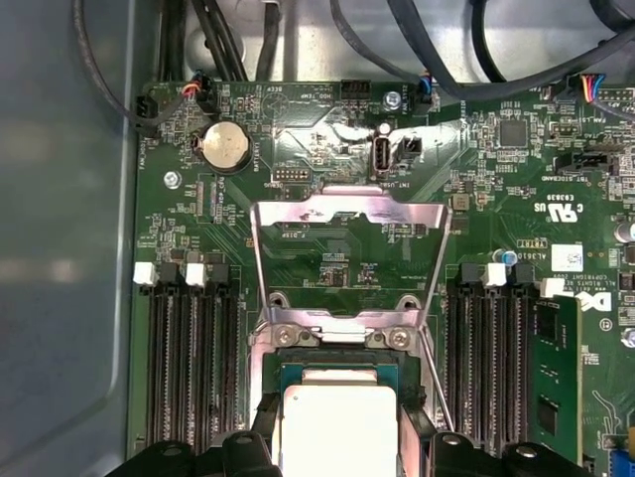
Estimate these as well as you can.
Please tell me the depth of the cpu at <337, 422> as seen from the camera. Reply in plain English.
The depth is 14.6 centimetres.

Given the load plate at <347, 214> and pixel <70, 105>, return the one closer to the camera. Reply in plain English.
Pixel <70, 105> is in front.

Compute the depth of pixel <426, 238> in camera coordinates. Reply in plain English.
Around 16.7 centimetres.

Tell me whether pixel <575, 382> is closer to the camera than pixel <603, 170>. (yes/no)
yes

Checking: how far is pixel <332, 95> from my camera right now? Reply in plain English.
Roughly 17.1 centimetres from the viewpoint.

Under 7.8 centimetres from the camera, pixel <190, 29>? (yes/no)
no

